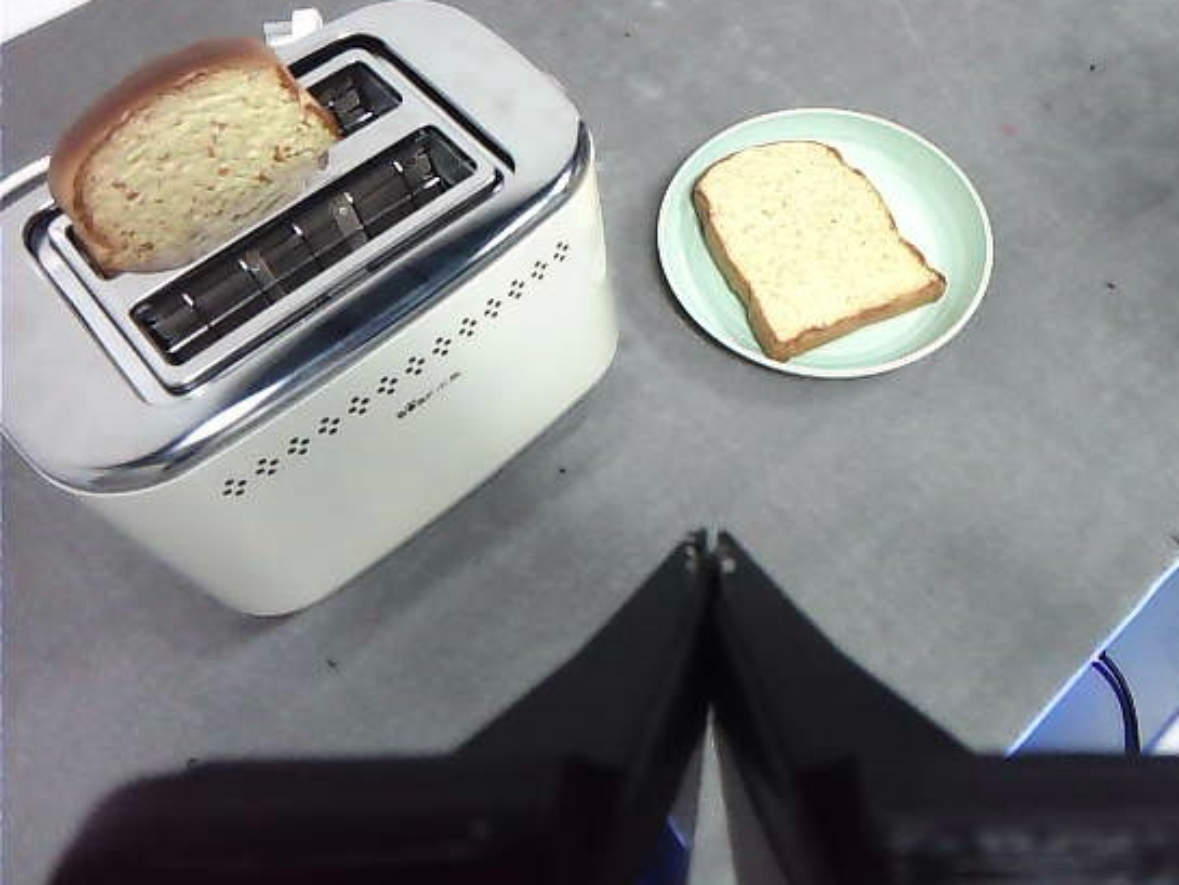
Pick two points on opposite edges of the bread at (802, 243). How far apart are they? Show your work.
True size ≈ 11.1 cm
Opposite edges: (729, 283), (882, 201)
Size in pixels = √((882 − 729)² + (283 − 201)²) = 174 px
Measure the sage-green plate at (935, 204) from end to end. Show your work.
True size ≈ 20.7 cm
Opposite edges: (658, 243), (991, 243)
Size in pixels = 991 − 658 = 333 px
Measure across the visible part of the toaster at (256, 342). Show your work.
True size ≈ 23.9 cm
Opposite edges: (23, 454), (595, 181)
Size in pixels = √((595 − 23)² + (454 − 181)²) = 634 px
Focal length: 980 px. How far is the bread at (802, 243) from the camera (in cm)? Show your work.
Depth = focal length × true size ÷ size in pixels = 980 × 11.1 ÷ 174 = 62.5 cm
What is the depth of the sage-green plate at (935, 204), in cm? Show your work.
Depth = focal length × true size ÷ size in pixels = 980 × 20.7 ÷ 333 = 60.9 cm
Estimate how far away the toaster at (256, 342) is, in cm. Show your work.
Depth = focal length × true size ÷ size in pixels = 980 × 23.9 ÷ 634 = 36.9 cm
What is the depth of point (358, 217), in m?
0.43
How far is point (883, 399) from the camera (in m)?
0.57
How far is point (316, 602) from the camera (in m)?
0.51
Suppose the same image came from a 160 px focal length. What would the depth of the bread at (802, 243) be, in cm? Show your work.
Depth = focal length × true size ÷ size in pixels = 160 × 11.1 ÷ 174 = 10.2 cm
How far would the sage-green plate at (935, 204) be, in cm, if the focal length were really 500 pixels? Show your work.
Depth = focal length × true size ÷ size in pixels = 500 × 20.7 ÷ 333 = 31.1 cm
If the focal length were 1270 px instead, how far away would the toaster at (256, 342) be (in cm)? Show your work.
Depth = focal length × true size ÷ size in pixels = 1270 × 23.9 ÷ 634 = 47.9 cm
